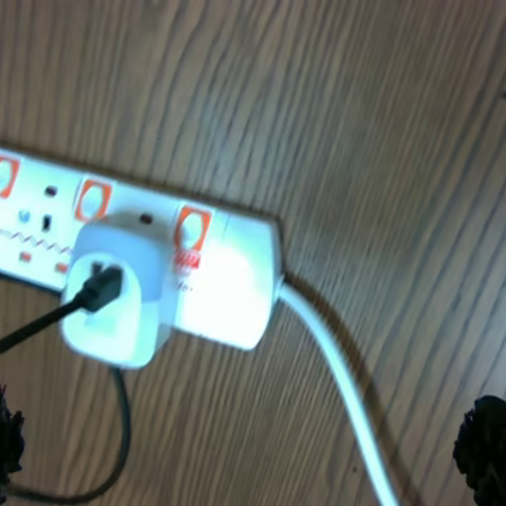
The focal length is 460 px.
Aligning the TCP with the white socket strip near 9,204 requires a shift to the left.
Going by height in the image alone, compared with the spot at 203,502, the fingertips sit higher.
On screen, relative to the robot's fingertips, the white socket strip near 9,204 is higher.
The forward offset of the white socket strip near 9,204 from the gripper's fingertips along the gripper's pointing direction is 6.3 in.
